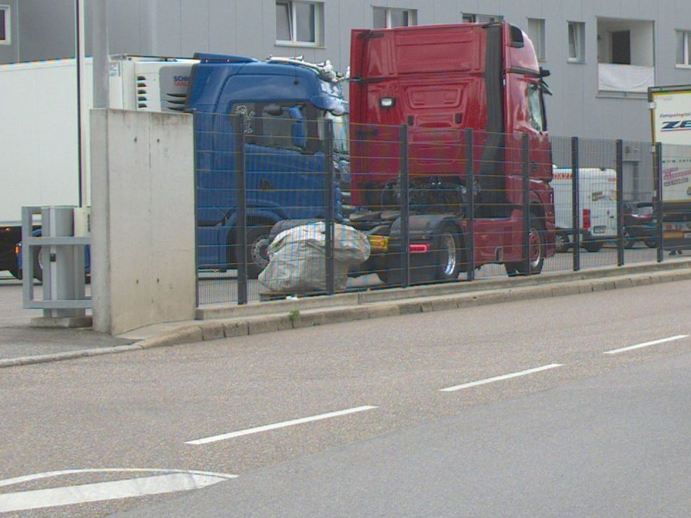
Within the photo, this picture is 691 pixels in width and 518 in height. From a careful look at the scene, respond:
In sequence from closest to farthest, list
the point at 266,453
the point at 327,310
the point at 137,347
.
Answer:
the point at 266,453, the point at 137,347, the point at 327,310

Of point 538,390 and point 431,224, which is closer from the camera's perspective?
point 538,390

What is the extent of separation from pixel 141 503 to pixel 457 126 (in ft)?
82.9

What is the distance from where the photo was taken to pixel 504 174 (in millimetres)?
37277

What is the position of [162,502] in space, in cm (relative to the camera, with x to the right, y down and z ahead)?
(-93, 123, 1264)

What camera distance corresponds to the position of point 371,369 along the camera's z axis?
21.6 m

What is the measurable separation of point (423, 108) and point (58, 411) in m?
21.1

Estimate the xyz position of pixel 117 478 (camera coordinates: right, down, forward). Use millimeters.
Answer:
(-1244, 1190, 13616)

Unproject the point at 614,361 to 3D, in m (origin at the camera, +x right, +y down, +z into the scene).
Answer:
(2.47, 0.94, 22.72)

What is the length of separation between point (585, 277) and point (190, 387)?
738 inches

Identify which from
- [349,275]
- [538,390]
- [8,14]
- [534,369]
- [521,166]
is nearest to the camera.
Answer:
[538,390]

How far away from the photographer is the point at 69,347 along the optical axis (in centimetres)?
2296

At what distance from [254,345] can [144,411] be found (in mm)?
6658

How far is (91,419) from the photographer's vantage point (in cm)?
1680

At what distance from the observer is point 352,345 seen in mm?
24278

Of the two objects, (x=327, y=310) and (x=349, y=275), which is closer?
(x=327, y=310)

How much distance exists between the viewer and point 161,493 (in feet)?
42.5

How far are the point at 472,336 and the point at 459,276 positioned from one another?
7773 millimetres

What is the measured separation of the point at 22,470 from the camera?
1378 centimetres

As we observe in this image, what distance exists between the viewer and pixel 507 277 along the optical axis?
3465 centimetres

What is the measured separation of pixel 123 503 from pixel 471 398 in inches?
269

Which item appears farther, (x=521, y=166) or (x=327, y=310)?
(x=521, y=166)

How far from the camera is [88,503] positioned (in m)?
12.6
